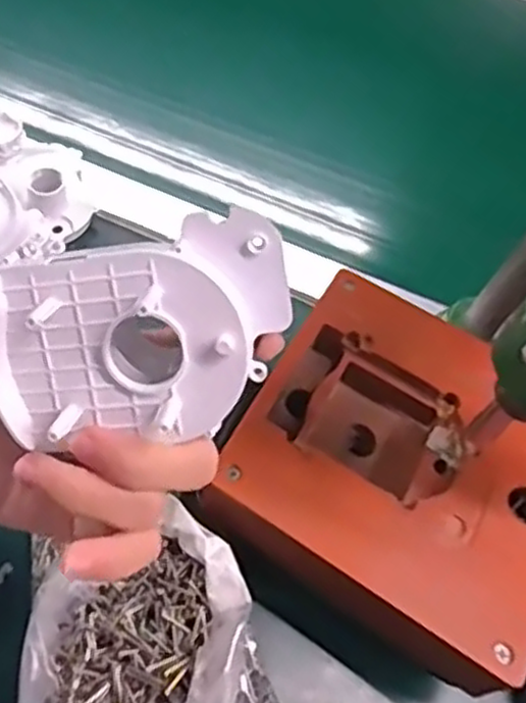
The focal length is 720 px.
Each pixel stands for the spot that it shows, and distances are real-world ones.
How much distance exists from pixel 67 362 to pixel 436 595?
0.693ft

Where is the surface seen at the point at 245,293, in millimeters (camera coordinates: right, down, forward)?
(-7, -20, 231)

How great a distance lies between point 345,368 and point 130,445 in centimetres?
19.8

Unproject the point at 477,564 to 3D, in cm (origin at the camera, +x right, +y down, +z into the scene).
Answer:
(9.2, 9.1, 36.4)

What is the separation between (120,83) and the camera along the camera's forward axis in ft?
3.649

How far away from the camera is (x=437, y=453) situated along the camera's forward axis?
0.396 meters

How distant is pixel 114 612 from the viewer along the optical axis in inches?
14.16

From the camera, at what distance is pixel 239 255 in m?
0.226

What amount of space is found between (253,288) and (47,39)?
3.614 feet

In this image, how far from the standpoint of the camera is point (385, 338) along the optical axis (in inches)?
16.22

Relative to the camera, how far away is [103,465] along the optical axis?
0.236 m

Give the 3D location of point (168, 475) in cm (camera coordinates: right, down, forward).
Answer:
(-3.2, 3.8, 24.0)

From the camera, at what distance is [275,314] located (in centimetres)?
23.4

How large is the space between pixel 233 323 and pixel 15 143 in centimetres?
35.2

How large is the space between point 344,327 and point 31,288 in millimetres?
222

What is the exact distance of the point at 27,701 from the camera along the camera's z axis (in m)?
0.331

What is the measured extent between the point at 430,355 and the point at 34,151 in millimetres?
307

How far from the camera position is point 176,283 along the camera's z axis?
222mm
